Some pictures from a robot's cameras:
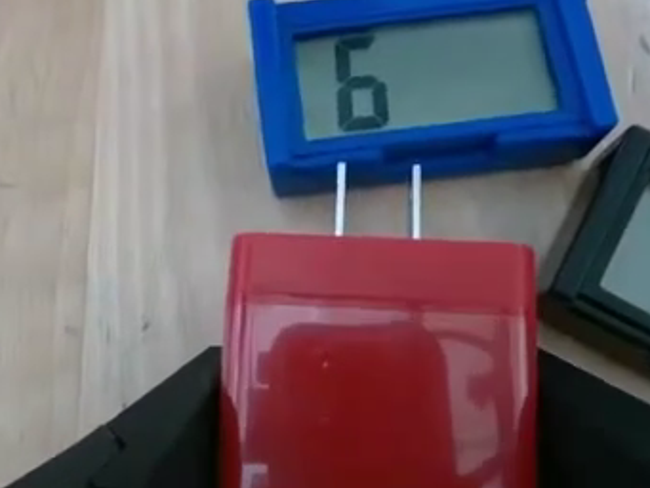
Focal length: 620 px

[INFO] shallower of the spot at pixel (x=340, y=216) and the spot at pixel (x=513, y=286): The spot at pixel (x=513, y=286)
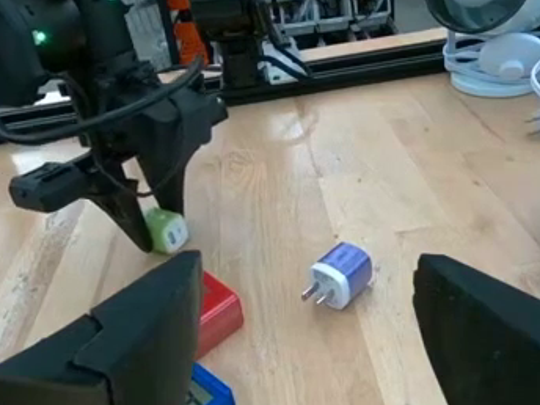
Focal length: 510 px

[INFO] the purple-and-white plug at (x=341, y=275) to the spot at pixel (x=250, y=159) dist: 9 in
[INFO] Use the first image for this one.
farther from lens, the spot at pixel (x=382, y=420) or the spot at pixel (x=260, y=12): The spot at pixel (x=260, y=12)
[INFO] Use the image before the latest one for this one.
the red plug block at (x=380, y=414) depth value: 3 in
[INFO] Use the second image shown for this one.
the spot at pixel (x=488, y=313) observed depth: 3 in
